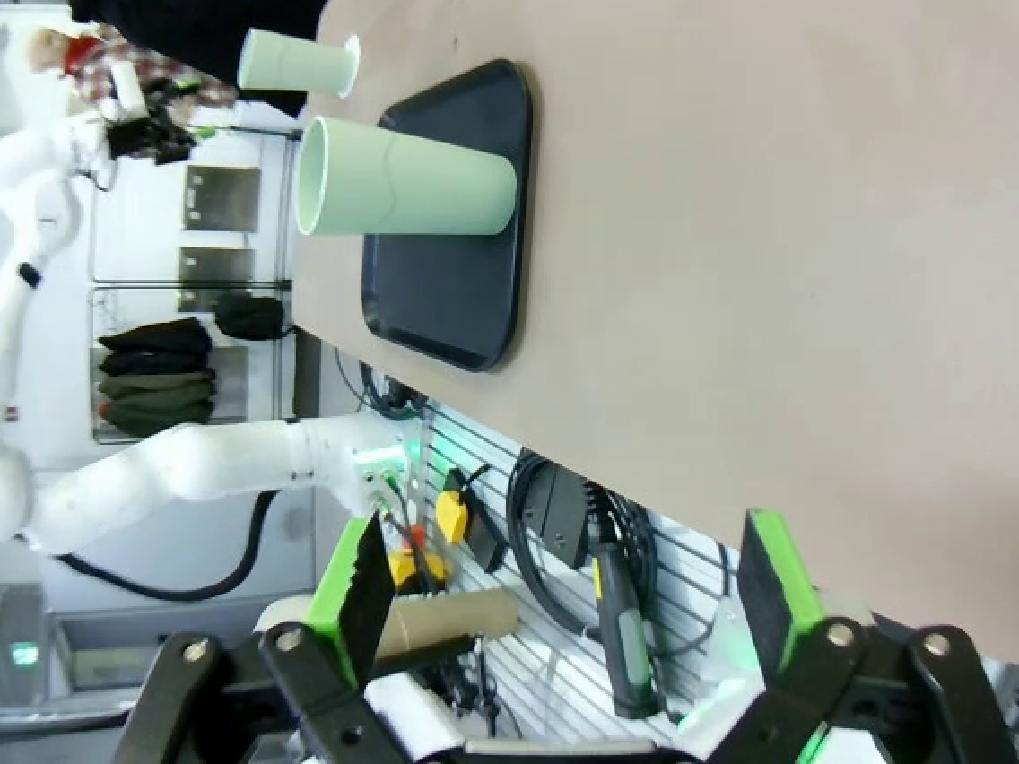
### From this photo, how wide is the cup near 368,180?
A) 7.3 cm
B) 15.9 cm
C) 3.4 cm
A) 7.3 cm

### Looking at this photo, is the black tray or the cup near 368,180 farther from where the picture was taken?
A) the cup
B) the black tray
B) the black tray

